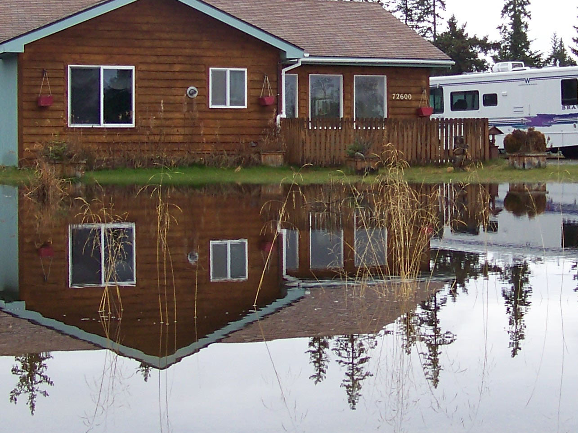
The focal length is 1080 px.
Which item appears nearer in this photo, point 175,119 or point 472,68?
point 175,119

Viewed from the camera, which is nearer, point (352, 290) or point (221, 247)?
point (352, 290)

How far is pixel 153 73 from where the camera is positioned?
25.1 m

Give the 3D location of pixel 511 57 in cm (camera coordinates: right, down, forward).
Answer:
(1311, -936, 6281)

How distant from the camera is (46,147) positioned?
2272cm

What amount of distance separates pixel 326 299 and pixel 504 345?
1870 mm

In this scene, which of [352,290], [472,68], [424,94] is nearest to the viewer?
[352,290]

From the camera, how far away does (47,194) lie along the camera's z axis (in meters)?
17.8

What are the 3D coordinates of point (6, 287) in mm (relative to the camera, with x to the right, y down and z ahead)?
(-2328, 573, 9140)

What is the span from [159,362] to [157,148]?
728 inches

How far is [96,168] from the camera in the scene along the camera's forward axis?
23.2 meters

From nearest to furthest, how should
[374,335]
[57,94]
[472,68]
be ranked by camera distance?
1. [374,335]
2. [57,94]
3. [472,68]

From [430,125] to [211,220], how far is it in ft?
38.9

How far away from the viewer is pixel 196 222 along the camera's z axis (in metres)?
14.1

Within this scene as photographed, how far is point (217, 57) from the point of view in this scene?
25.6 m

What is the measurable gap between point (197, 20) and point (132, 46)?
165 cm

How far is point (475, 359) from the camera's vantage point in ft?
21.4

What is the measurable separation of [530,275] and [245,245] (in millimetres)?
3387

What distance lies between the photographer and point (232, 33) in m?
25.7

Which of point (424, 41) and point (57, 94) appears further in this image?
point (424, 41)

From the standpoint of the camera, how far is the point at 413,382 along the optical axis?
5991 mm

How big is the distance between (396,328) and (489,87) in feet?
92.9

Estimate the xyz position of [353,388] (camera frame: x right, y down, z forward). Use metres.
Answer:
(0.35, 0.92, 5.86)
